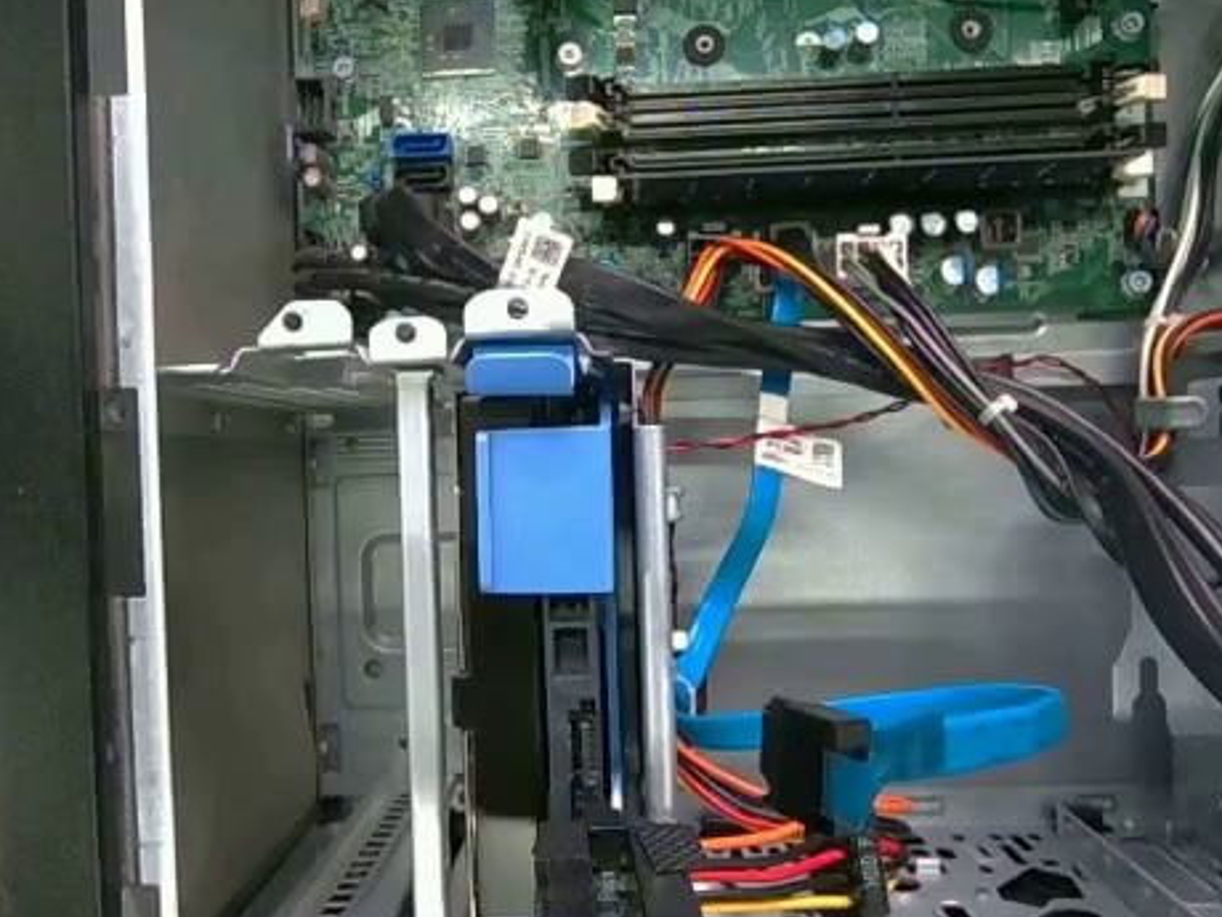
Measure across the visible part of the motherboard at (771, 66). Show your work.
Real span ~ 23.8 cm
Edge pixels: (298, 66), (1148, 66)
Apparent span = 1148 - 298 = 850 px
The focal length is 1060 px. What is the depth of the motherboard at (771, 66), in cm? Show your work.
Distance from the camera = focal length * real span / apparent span = 1060 * 23.8 / 850 = 29.7 cm
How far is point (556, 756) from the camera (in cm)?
17.1
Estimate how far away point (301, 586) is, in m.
0.312
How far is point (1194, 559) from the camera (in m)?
0.215
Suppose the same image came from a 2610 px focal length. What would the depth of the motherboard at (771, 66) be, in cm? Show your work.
Distance from the camera = focal length * real span / apparent span = 2610 * 23.8 / 850 = 73.1 cm
